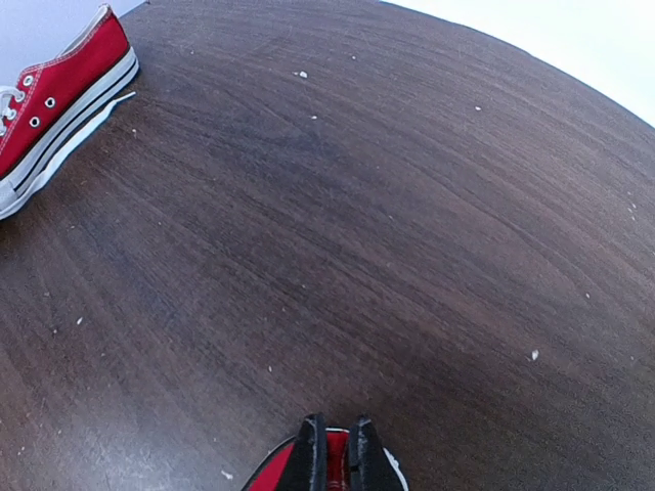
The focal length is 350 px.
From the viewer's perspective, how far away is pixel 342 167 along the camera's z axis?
20.8cm

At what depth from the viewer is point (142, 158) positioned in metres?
0.22

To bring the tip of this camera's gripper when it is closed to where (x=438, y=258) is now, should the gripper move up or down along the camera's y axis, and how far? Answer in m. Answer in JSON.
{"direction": "up", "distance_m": 0.047}

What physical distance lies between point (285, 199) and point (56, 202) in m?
0.18

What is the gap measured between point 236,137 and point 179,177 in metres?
0.05

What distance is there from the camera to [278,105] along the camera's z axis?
0.24 metres

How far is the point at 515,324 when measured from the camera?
15.9cm

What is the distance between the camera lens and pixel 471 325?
16.0 centimetres

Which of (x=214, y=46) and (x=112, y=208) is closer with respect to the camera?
(x=112, y=208)

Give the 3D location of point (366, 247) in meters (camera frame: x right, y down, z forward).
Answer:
(0.018, 0.002, 0.182)

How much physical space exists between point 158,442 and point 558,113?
1.177 feet

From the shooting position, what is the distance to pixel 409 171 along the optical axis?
0.673 feet

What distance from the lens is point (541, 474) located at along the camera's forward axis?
12.2cm

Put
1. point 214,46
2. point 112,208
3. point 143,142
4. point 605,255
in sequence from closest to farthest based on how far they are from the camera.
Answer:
1. point 605,255
2. point 112,208
3. point 143,142
4. point 214,46

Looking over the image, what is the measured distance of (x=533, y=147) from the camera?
0.22 m

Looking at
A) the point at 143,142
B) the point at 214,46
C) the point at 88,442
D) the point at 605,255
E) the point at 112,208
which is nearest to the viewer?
the point at 88,442

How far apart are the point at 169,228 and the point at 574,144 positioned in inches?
11.63

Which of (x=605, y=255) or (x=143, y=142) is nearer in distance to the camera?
(x=605, y=255)

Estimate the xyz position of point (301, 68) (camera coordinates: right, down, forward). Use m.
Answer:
(-0.026, -0.143, 0.259)

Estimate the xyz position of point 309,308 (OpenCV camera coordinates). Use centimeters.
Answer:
(-1.1, 3.2, 16.7)

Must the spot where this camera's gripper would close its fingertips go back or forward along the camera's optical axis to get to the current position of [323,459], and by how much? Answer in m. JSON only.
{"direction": "back", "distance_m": 0.018}

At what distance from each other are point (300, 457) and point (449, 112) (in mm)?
237

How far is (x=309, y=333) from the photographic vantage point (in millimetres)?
161

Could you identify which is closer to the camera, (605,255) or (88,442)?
(88,442)

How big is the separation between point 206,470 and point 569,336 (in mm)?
196

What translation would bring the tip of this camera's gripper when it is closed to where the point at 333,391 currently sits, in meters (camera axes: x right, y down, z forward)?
(-0.001, 0.013, 0.056)

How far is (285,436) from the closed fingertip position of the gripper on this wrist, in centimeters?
6.1
